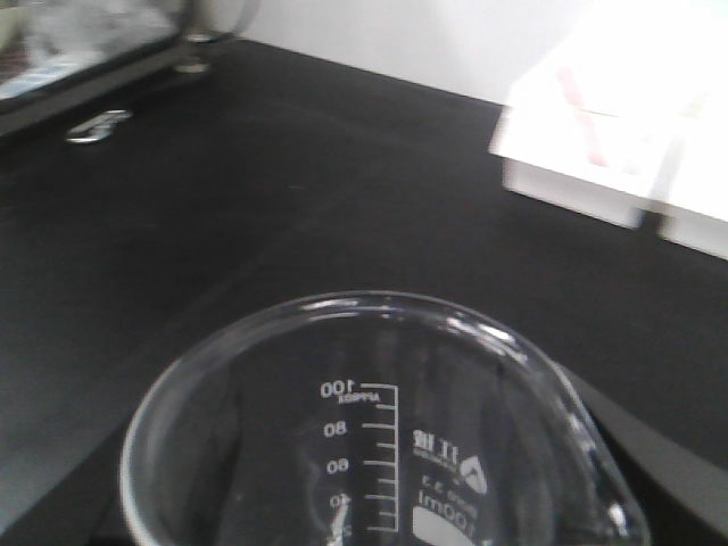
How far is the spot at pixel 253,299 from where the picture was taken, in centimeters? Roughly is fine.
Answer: 50 cm
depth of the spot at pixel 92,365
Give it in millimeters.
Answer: 450 mm
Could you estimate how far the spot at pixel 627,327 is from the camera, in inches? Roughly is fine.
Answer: 19 in
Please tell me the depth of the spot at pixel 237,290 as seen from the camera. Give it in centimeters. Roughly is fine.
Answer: 51 cm
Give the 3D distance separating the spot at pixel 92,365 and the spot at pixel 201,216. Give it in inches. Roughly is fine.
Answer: 8 in
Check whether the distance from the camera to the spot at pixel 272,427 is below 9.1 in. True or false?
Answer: true
